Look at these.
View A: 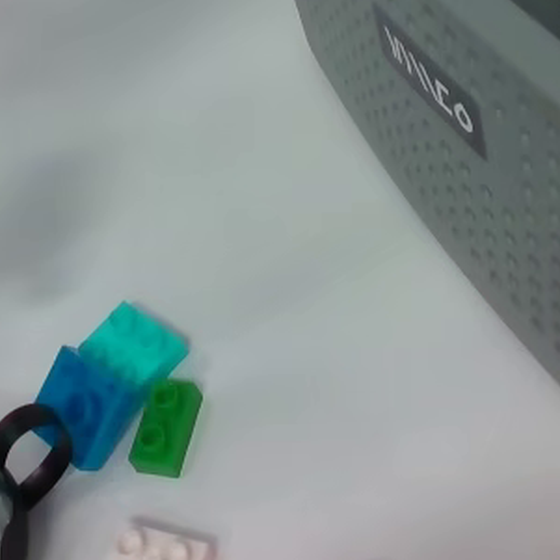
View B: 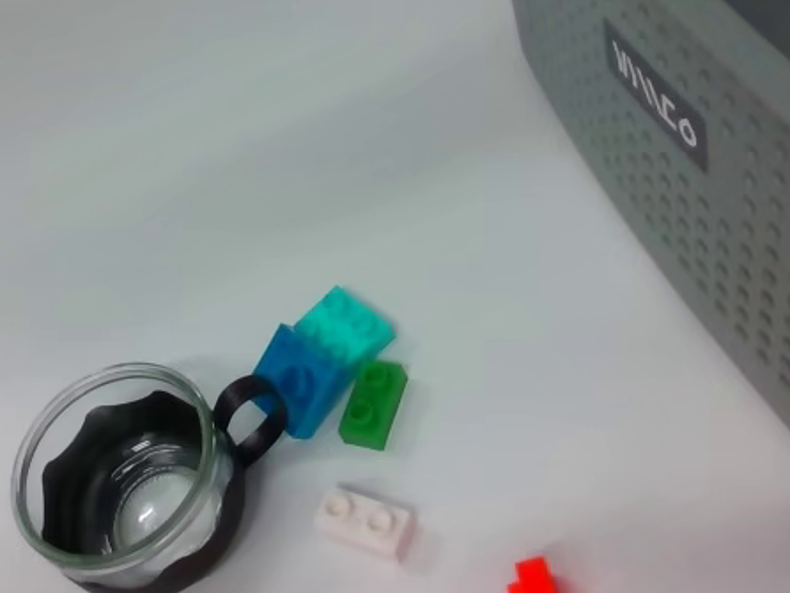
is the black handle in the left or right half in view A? left
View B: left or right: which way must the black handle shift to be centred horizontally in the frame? right
